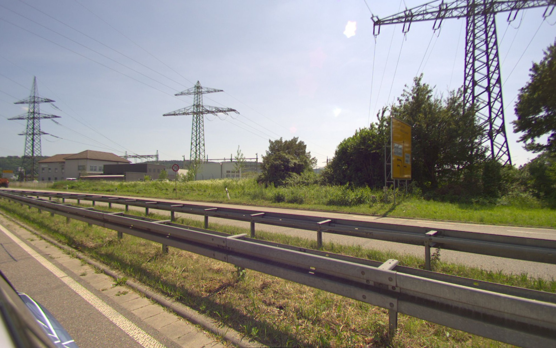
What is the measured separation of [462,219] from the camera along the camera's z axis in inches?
506

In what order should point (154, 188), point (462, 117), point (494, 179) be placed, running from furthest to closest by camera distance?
point (154, 188), point (462, 117), point (494, 179)

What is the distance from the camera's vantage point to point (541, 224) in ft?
37.7

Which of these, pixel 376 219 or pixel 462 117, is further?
pixel 462 117

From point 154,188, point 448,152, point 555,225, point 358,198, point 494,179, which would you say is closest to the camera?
point 555,225

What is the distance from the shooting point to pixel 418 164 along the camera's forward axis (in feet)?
78.2

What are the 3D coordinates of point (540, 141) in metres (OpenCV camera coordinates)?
(22.43, -2.53, 24.28)

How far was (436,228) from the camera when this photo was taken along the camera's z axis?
1070cm

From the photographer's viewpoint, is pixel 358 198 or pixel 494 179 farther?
pixel 494 179

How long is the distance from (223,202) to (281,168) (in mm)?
8862

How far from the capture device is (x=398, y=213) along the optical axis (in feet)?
48.2

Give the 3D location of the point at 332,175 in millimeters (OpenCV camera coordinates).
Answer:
(5422, 170, 26701)

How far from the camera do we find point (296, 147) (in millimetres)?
35340

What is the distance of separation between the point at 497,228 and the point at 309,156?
2551 centimetres

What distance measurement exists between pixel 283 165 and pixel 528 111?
20.1 metres

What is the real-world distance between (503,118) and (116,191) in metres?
46.9

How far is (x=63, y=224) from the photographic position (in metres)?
8.83

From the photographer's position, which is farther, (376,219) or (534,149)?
(534,149)

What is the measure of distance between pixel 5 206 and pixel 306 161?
24562 mm

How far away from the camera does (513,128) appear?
2269 cm

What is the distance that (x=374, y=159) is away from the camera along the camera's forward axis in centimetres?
2683

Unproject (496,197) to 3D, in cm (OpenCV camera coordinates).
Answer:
(1440, 152, 1866)

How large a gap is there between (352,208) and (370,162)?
33.6ft
